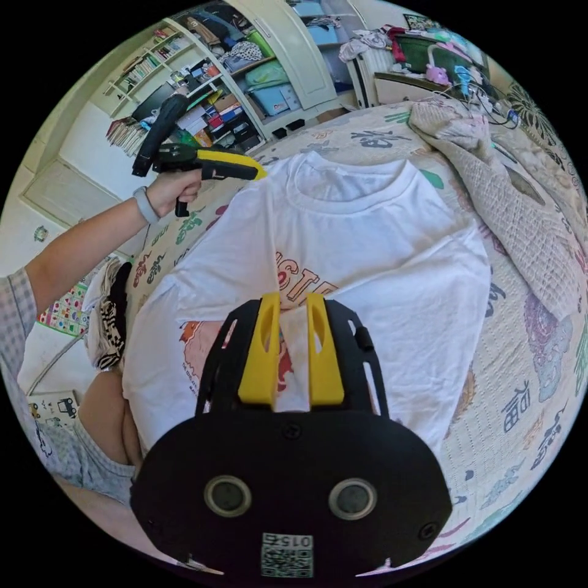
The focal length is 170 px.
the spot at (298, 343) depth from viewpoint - 16 cm
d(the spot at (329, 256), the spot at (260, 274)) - 8 cm
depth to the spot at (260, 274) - 20 cm
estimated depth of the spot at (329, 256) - 18 cm
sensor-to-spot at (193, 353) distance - 21 cm
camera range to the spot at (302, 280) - 18 cm
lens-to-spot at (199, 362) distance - 20 cm
